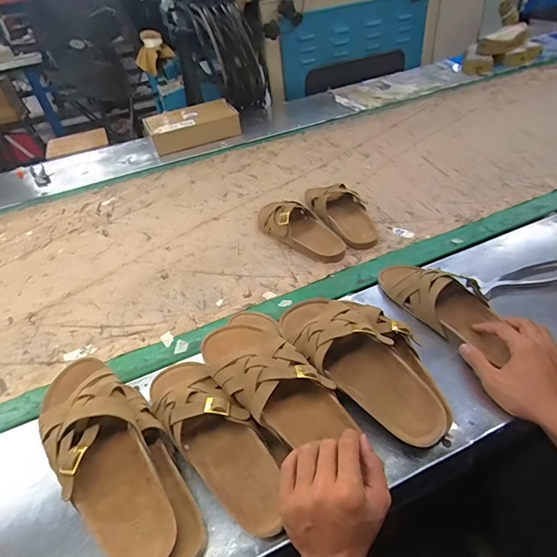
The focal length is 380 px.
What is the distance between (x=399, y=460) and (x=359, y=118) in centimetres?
118.9

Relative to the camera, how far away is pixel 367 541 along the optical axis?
385 mm

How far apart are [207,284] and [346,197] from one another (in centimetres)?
36.9

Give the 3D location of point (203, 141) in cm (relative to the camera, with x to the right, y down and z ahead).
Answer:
(-25.5, -46.6, 130.9)

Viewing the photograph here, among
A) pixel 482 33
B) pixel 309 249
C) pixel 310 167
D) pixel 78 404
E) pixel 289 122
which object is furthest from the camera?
pixel 482 33

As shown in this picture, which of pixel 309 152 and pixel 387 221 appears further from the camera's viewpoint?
pixel 309 152

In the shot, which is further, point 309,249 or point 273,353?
point 309,249

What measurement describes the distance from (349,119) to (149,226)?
2.707 ft

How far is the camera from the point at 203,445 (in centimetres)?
48.2

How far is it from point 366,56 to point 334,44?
159mm

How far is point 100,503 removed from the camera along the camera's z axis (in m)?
0.417

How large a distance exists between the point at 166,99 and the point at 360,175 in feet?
3.274

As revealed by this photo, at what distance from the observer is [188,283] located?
0.768 m

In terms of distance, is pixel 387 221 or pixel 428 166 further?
pixel 428 166

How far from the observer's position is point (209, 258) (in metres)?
0.820

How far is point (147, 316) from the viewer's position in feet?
2.324

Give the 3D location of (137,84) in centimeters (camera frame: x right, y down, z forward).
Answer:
(-91.0, -124.9, 246.7)

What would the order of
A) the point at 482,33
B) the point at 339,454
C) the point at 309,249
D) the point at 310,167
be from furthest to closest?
the point at 482,33 → the point at 310,167 → the point at 309,249 → the point at 339,454

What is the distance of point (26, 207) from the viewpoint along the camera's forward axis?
108.7 centimetres

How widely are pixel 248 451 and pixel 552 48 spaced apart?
217.9 centimetres

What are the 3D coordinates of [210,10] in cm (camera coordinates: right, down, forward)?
(-22.7, -89.6, 127.9)

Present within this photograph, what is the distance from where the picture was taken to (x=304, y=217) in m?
0.880

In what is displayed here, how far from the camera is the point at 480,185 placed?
0.909 m
